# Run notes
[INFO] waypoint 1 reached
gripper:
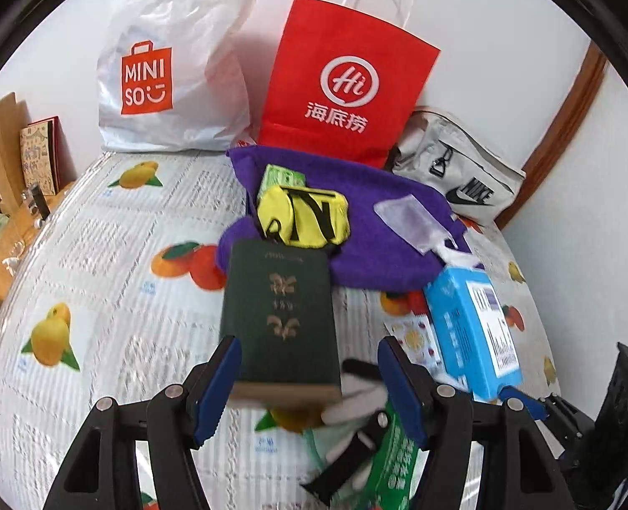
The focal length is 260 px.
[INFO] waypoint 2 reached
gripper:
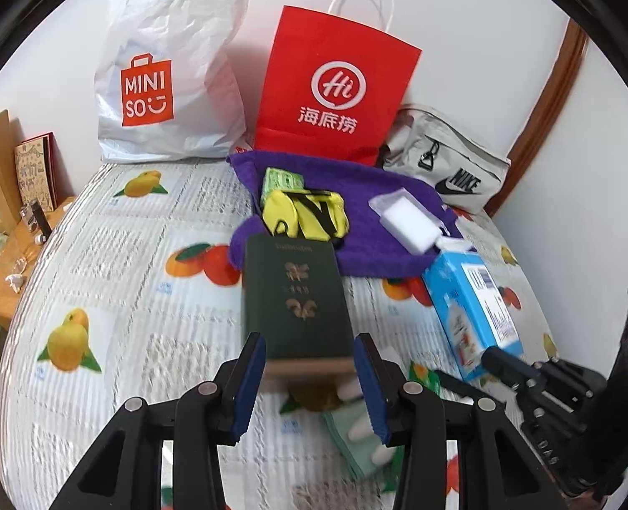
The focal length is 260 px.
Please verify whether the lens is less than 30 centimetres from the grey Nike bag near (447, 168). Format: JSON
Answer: {"answer": false}
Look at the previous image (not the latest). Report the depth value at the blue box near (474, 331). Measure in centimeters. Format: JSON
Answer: {"answer_cm": 21.9}
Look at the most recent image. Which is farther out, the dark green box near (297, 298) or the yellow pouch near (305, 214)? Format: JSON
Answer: {"answer": "yellow pouch"}
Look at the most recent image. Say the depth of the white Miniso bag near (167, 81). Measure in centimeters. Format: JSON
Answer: {"answer_cm": 22.8}
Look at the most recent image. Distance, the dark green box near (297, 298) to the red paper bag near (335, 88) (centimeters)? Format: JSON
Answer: {"answer_cm": 34.2}
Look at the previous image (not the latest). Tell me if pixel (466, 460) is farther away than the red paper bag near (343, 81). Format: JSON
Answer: {"answer": false}
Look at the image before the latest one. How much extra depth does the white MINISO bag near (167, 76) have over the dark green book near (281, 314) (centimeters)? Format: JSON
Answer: {"answer_cm": 5.3}
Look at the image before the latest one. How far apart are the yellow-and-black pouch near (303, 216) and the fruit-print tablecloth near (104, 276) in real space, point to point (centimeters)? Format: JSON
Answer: {"answer_cm": 22.1}
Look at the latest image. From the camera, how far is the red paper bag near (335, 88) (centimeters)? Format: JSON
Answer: {"answer_cm": 34.5}
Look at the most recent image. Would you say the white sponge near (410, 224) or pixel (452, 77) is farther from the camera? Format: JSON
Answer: {"answer": "pixel (452, 77)"}
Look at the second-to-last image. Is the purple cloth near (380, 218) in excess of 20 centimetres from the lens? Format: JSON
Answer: {"answer": true}
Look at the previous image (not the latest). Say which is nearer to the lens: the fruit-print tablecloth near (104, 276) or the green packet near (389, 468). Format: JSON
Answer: {"answer": "green packet"}
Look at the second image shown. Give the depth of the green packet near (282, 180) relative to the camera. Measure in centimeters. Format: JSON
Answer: {"answer_cm": 32.8}
